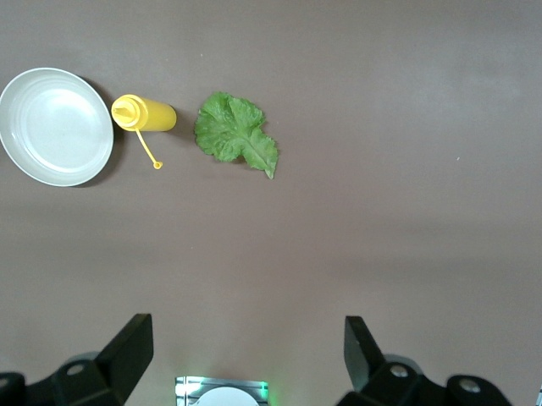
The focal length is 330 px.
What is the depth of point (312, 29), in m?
0.537
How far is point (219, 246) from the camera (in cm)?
62.5
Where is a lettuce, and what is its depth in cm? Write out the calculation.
Position in the image: (229, 131)
Endpoints: (197, 118), (274, 144)
Span in the image = sqrt((274 - 197)^2 + (144 - 118)^2) = 81 px
Real span ≈ 14.0 cm
Distance = focal length * real span / span in the image = 330 * 14.0 / 81 = 57.0 cm
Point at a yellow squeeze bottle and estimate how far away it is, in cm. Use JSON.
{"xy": [136, 113], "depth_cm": 42.7}
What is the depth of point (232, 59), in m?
0.550
